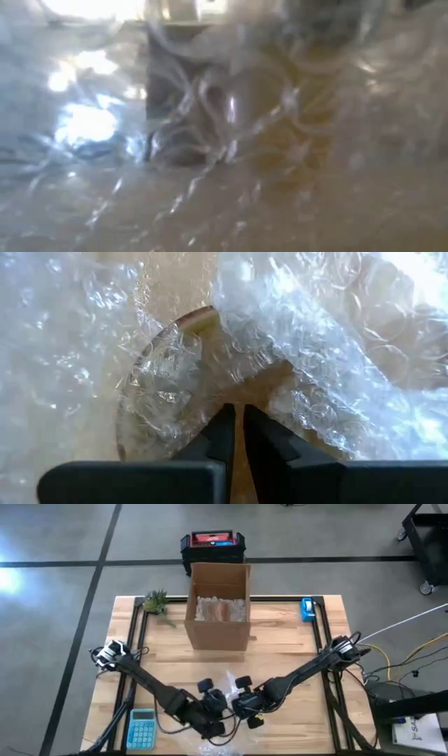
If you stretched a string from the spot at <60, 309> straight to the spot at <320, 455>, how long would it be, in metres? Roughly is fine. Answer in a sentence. The direct distance between the spot at <60, 309> and the spot at <320, 455> works out to 0.15 metres.
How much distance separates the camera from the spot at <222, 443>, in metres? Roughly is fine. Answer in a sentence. The depth at the spot at <222, 443> is 0.07 metres.
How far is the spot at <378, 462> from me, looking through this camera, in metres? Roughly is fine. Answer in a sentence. In camera coordinates, the spot at <378, 462> has a depth of 0.04 metres.
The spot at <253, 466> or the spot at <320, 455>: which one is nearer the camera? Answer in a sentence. Looking at the spot at <253, 466> and the spot at <320, 455>, what sits nearer the lens is the spot at <320, 455>.
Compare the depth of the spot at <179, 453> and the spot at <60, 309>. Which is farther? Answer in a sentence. Of the spot at <179, 453> and the spot at <60, 309>, the one with the larger depth is the spot at <60, 309>.
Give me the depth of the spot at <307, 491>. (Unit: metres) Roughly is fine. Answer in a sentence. The image puts the spot at <307, 491> at a depth of 0.05 metres.
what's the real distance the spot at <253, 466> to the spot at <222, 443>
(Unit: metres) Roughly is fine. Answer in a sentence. The direct distance between the spot at <253, 466> and the spot at <222, 443> works out to 0.03 metres.
